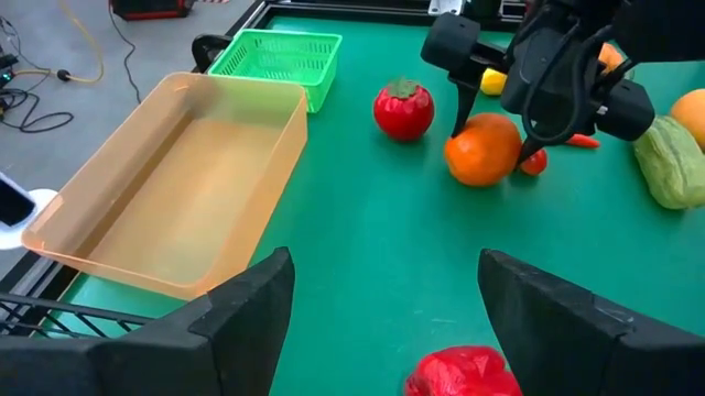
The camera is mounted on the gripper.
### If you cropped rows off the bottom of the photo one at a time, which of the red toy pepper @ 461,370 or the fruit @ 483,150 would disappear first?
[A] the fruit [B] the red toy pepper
[B] the red toy pepper

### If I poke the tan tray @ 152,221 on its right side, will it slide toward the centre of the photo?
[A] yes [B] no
[B] no

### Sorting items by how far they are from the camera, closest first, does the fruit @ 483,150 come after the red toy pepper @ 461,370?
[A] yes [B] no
[A] yes

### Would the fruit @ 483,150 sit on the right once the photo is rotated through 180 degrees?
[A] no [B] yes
[A] no

